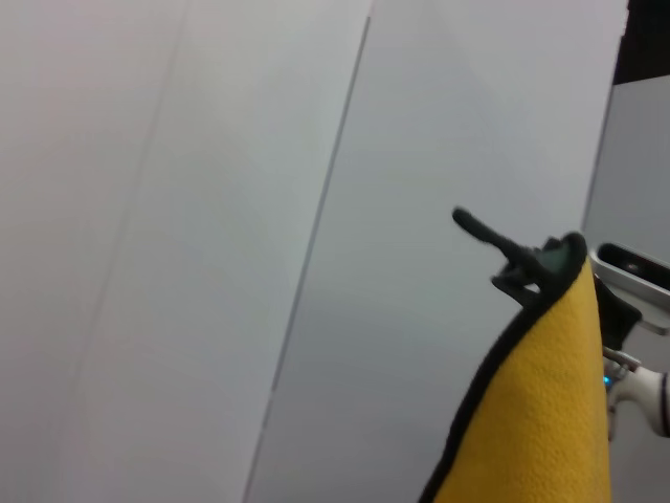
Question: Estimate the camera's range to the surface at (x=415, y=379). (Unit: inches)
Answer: about 36.4 in

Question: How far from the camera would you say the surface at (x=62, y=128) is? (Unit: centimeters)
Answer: about 58.8 cm

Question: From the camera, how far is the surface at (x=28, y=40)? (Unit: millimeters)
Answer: about 545 mm

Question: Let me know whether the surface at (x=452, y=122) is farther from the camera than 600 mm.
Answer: yes

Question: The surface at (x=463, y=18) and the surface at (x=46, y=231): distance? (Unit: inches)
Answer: about 28.5 in

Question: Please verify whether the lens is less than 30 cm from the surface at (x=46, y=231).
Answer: no

